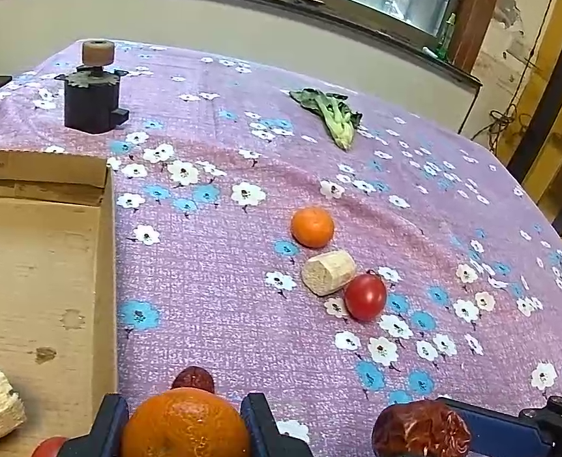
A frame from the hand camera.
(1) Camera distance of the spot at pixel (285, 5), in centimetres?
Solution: 122 centimetres.
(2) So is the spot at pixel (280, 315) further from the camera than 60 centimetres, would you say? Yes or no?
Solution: No.
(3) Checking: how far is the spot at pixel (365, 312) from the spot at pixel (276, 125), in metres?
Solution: 0.31 metres.
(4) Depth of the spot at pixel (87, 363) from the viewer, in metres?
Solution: 0.17 metres.
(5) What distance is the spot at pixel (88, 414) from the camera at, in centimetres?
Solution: 15 centimetres.
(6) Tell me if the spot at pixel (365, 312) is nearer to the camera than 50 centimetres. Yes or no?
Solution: Yes.
